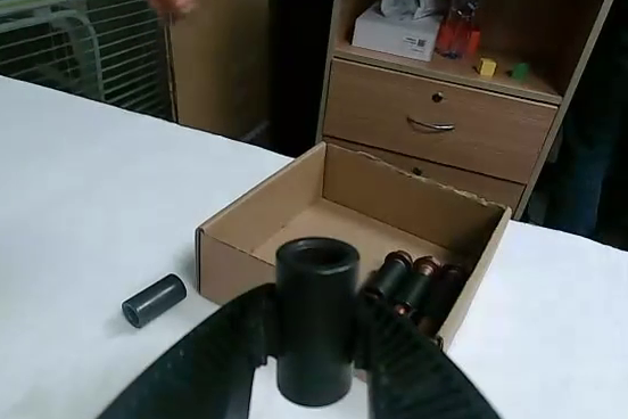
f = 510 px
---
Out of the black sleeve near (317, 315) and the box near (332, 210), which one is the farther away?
The box lies farther out.

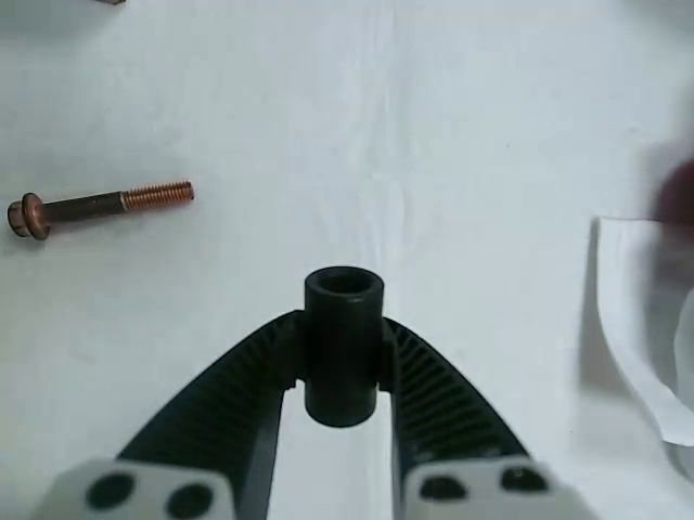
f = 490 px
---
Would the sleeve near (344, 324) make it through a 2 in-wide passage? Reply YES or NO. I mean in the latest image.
YES.

